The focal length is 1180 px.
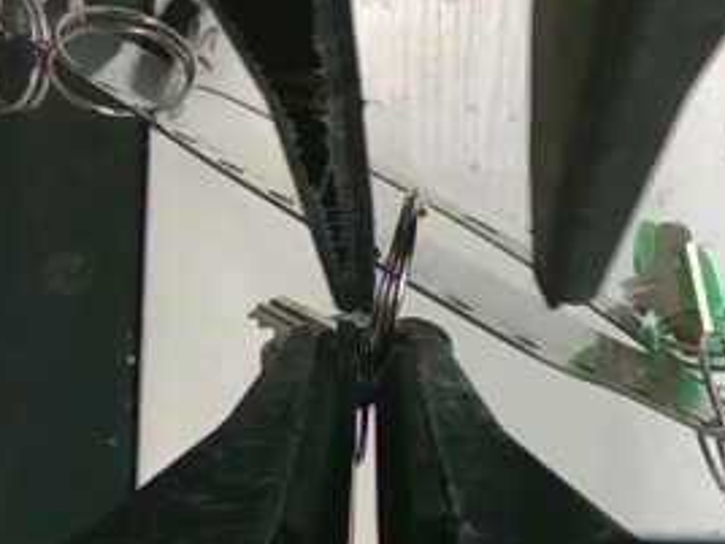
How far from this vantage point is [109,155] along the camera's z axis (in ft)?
1.243

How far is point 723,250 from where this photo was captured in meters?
0.408

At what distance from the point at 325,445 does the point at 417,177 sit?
0.939 feet

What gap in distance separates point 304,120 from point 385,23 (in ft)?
0.913

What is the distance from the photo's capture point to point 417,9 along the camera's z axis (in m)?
0.380

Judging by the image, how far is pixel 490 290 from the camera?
403 millimetres

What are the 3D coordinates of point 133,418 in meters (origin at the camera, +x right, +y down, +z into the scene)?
(-0.076, 0.049, 0.400)

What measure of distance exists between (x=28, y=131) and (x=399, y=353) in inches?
10.75

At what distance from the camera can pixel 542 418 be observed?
1.364 feet

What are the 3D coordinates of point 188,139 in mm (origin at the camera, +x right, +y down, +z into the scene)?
(-56, -43, 382)

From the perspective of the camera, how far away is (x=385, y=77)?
0.384 meters

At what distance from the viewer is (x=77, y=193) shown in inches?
14.97

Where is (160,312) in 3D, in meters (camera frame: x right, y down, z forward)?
(-0.067, 0.013, 0.394)

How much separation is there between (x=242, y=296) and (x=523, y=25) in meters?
0.130

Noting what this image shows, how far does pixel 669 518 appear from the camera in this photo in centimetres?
42.8

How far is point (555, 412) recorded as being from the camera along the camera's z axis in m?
0.416
